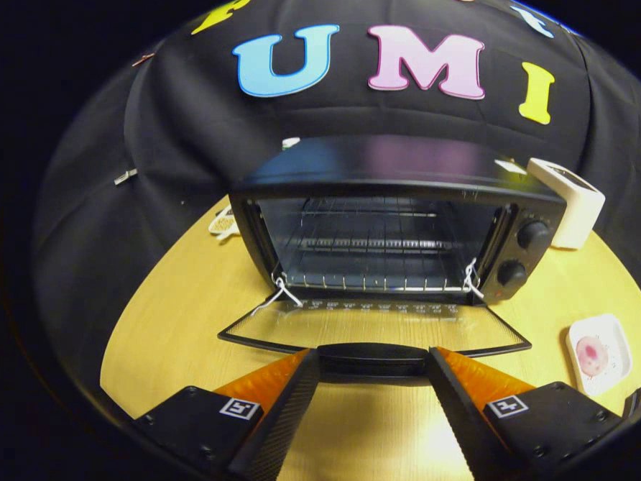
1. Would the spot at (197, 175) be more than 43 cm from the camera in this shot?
yes
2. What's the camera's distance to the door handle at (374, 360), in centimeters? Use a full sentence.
The distance from the camera to the door handle at (374, 360) is 13.0 cm.
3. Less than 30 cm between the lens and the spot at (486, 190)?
yes
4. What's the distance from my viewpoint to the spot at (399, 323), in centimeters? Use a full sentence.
The z-distance from the camera to the spot at (399, 323) is 27.0 cm.
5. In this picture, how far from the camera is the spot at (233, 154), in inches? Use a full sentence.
The spot at (233, 154) is at a depth of 28.2 in.
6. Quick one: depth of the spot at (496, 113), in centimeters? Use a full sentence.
The spot at (496, 113) lies at roughly 49.2 cm from the camera.
